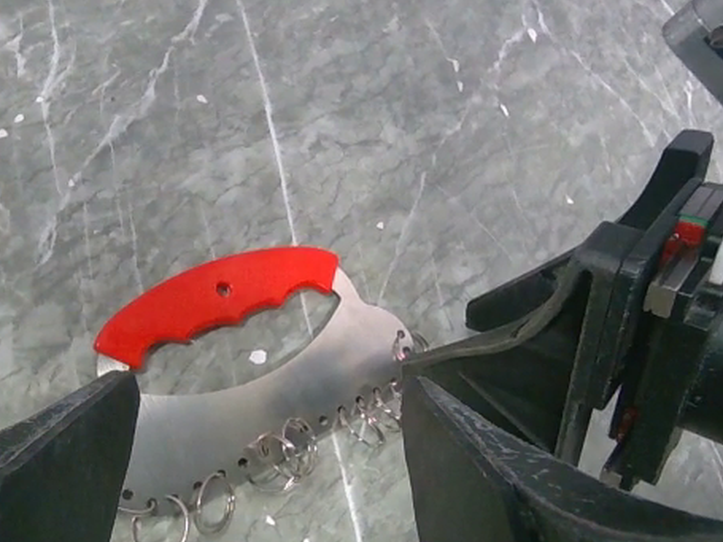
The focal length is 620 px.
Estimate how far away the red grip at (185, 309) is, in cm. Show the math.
Real size ≈ 11.4 cm
Edges: (94, 346), (329, 253)
Apparent size = √((329 - 94)² + (346 - 253)²) = 253 px
Distance from the camera = focal length × real size / apparent size = 620 × 11.4 / 253 = 27.9 cm
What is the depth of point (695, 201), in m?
0.173
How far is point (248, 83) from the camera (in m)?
0.316
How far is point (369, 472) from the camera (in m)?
0.273
